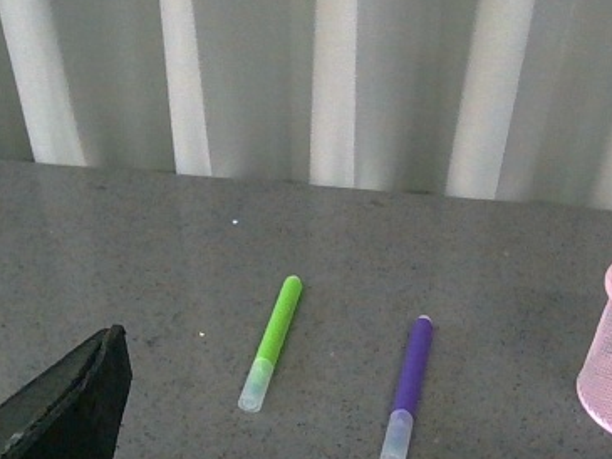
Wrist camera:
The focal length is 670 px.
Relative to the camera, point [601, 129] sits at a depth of 67.1 centimetres.
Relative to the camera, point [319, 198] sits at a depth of 68.2 centimetres.
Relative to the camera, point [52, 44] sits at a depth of 64.7 centimetres.
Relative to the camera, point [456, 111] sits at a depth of 66.2 centimetres.
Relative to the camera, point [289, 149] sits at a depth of 72.0 centimetres.
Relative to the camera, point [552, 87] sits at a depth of 62.9 centimetres.
